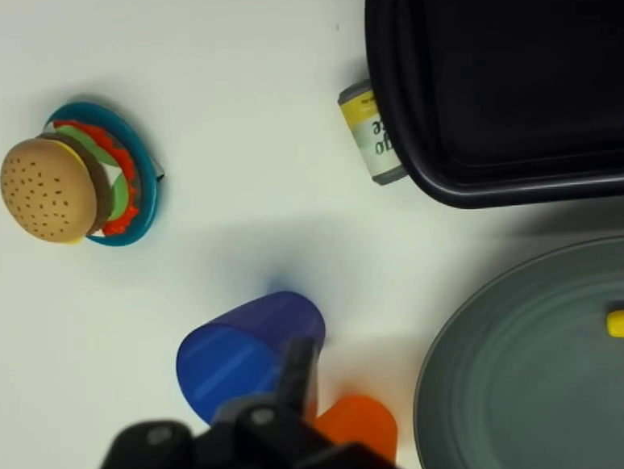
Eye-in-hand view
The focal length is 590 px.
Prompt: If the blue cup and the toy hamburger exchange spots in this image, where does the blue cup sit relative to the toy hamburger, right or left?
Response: Left

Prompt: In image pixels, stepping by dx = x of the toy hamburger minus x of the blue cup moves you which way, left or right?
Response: Left

